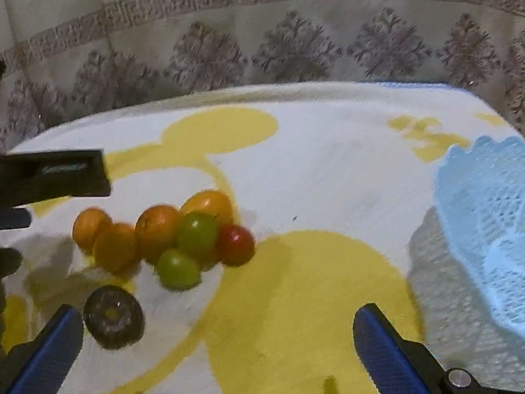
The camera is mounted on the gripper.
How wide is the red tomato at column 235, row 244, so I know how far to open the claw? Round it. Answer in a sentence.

The breadth of the red tomato at column 235, row 244 is about 0.03 m.

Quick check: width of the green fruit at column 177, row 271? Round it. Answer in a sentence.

From the image, the width of the green fruit at column 177, row 271 is estimated at 0.03 m.

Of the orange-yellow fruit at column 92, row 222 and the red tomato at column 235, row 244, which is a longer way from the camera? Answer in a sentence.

Ranking the orange-yellow fruit at column 92, row 222 and the red tomato at column 235, row 244 by depth, the farther comes out as the orange-yellow fruit.

